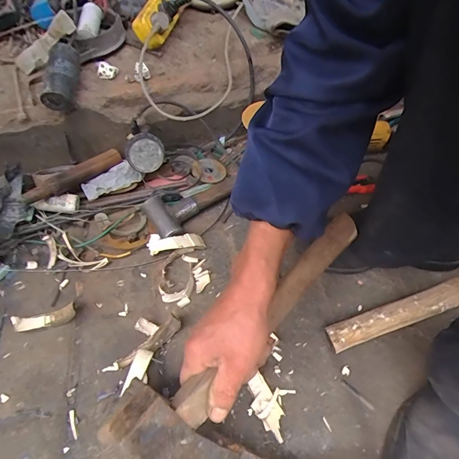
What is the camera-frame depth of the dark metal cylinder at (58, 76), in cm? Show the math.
Opposite edges: (68, 43), (56, 110)
True span across the view ≈ 12.1 cm
Apparent span = √((68 - 56)² + (110 - 43)²) = 68 px
Focal length ≈ 350 px
Depth = focal length · true span / apparent span = 350 · 12.1 / 68 = 62.3 cm
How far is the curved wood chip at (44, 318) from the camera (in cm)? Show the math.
Opposite edges: (13, 327), (75, 311)
True span across the view ≈ 9.9 cm
Apparent span = √((75 - 13)² + (327 - 311)²) = 64 px
Depth = focal length · true span / apparent span = 350 · 9.9 / 64 = 54.1 cm
